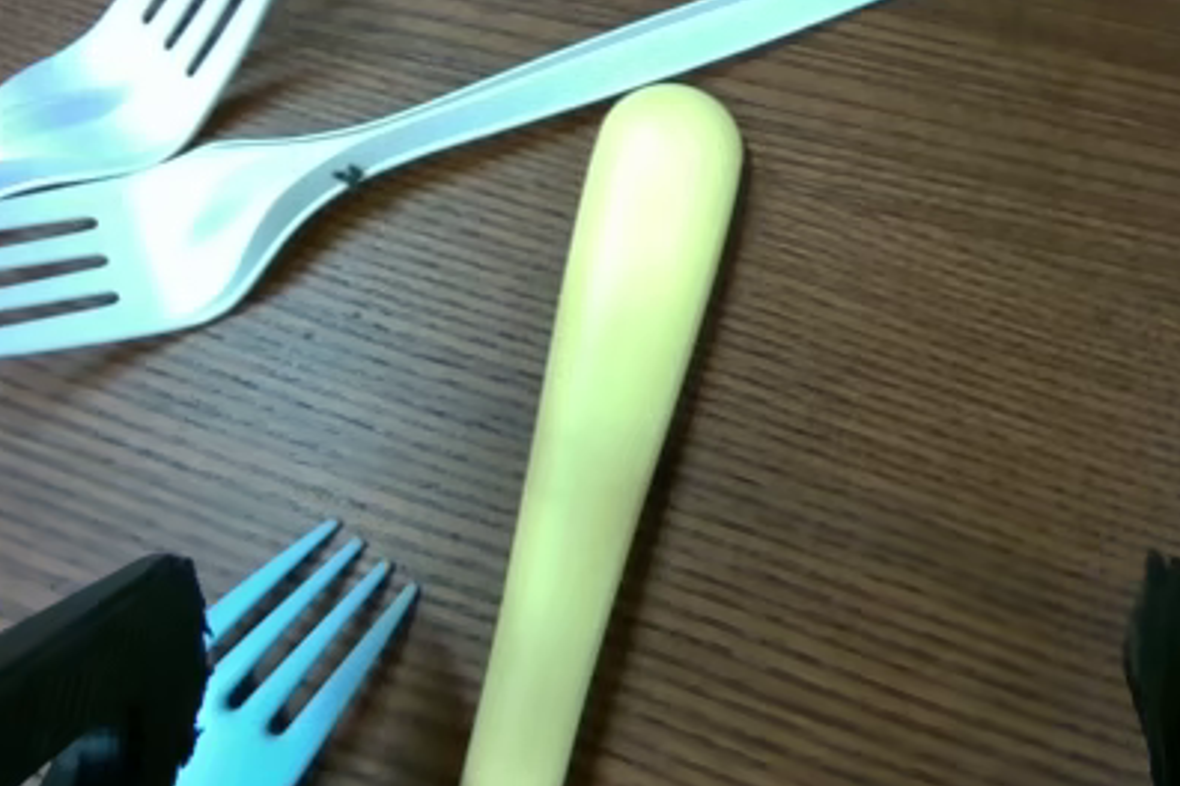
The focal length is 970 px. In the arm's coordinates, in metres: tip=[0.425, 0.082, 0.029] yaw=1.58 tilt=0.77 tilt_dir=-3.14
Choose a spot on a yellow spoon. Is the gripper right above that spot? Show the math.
Yellow spoon: pixel (665, 159)
Where the gripper would land: (663, 596)
Offset right in the picture ≈ 0.000 m
Offset up in the picture ≈ 0.063 m
Picture right, in the arm's axes = (cos(yaw), sin(yaw)) = (cos(1.58), sin(1.58)) = (-0.009, 1.000)
Picture up, in the arm's axes = (-sin(yaw), cos(yaw)) = (-1.000, -0.009)
Move = offset right × picture right + offset up × picture up = 0.000 × (-0.009, 1.000) + 0.063 × (-1.000, -0.009) = (-0.063, -0.001) m
Target = tip + move = (0.425, 0.082) + (-0.063, -0.001) = (0.362, 0.081) m
Distance to move = √((-0.063)² + (-0.001)²) = 0.063 m
Lined up (within 0.02 m)? 0.063 ≥ 0.02, so no
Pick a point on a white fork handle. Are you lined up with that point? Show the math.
White fork handle: pixel (794, 1)
Where the gripper would land: (663, 596)
Offset right in the picture ≈ 0.021 m
Offset up in the picture ≈ 0.095 m
Picture right, in the arm's axes = (cos(yaw), sin(yaw)) = (cos(1.58), sin(1.58)) = (-0.009, 1.000)
Picture up, in the arm's axes = (-sin(yaw), cos(yaw)) = (-1.000, -0.009)
Move = offset right × picture right + offset up × picture up = 0.021 × (-0.009, 1.000) + 0.095 × (-1.000, -0.009) = (-0.095, 0.020) m
Target = tip + move = (0.425, 0.082) + (-0.095, 0.020) = (0.330, 0.102) m
Distance to move = √((-0.095)² + 0.020²) = 0.097 m
Lined up (within 0.02 m)? 0.097 ≥ 0.02, so no
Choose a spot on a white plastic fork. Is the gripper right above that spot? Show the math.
White plastic fork: pixel (96, 111)
Where the gripper would land: (663, 596)
Offset right in the picture ≈ -0.088 m
Offset up in the picture ≈ 0.071 m
Picture right, in the arm's axes = (cos(yaw), sin(yaw)) = (cos(1.58), sin(1.58)) = (-0.009, 1.000)
Picture up, in the arm's axes = (-sin(yaw), cos(yaw)) = (-1.000, -0.009)
Move = offset right × picture right + offset up × picture up = -0.088 × (-0.009, 1.000) + 0.071 × (-1.000, -0.009) = (-0.070, -0.089) m
Target = tip + move = (0.425, 0.082) + (-0.070, -0.089) = (0.355, -0.007) m
Distance to move = √((-0.070)² + (-0.089)²) = 0.113 m
Lined up (within 0.02 m)? 0.113 ≥ 0.02, so no
